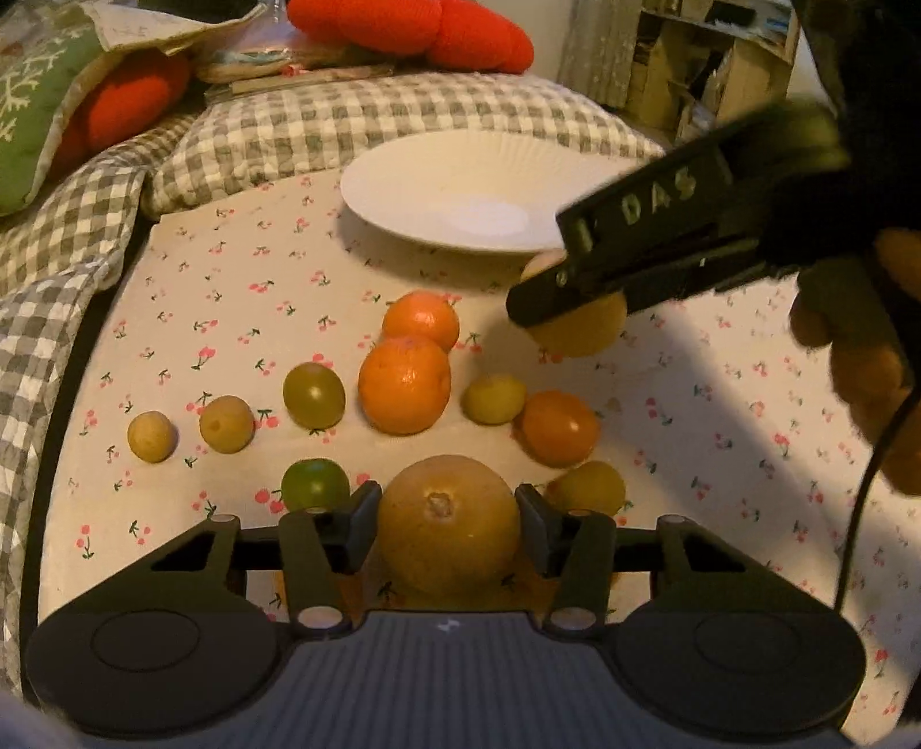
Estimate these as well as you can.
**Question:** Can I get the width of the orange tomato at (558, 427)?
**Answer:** Roughly 35 millimeters.

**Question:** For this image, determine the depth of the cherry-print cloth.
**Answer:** Maybe 200 millimeters.

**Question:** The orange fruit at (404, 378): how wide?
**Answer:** 39 millimeters or so.

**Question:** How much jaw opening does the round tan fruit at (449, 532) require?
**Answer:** About 41 millimeters.

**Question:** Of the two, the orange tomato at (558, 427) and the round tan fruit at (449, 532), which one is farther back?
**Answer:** Farther: the orange tomato

